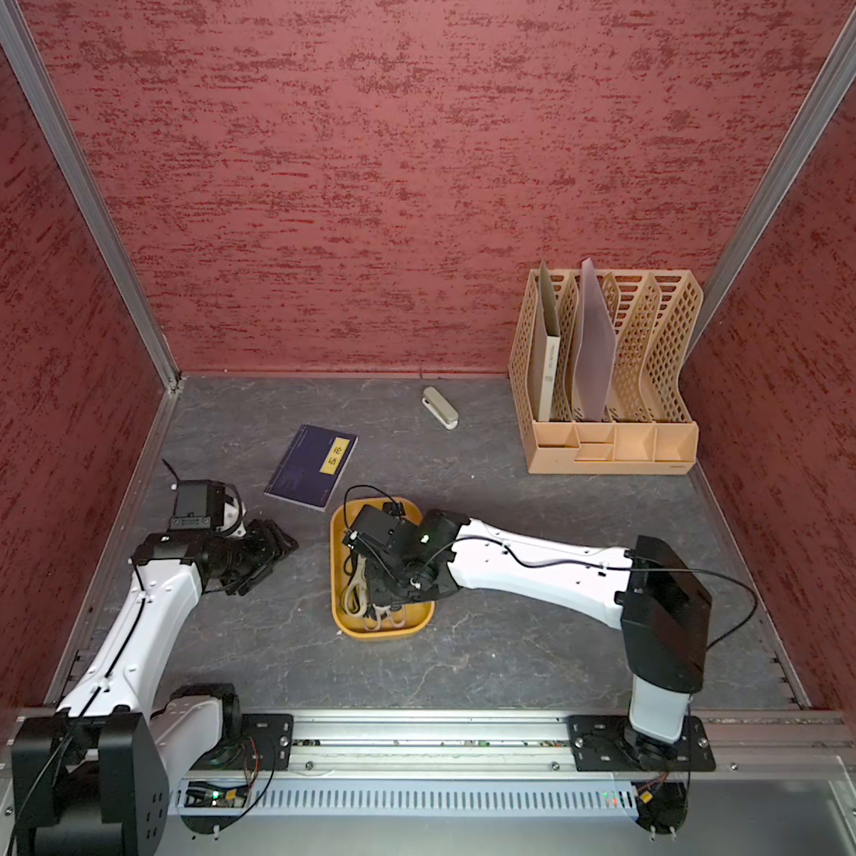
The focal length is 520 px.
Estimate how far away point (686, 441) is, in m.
1.057
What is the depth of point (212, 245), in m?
1.010
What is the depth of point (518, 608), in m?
0.891
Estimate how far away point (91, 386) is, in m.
0.953
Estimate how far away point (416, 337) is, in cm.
118.4
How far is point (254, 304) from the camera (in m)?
1.119
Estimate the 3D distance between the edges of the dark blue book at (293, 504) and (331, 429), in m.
0.185
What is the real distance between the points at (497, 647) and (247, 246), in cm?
86.0
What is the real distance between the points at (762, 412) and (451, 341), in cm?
62.3
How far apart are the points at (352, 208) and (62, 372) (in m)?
0.576
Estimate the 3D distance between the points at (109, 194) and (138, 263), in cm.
14.3
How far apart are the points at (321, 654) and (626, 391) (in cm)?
83.5
